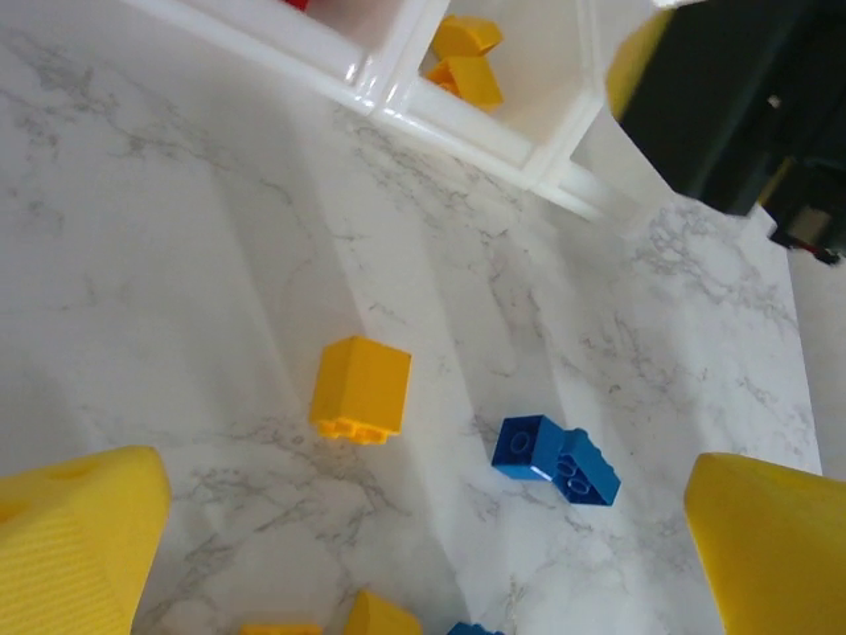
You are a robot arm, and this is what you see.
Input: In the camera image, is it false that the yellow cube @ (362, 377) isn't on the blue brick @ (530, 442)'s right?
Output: No.
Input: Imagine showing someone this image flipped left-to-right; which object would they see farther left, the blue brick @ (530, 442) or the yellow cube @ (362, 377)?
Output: The blue brick.
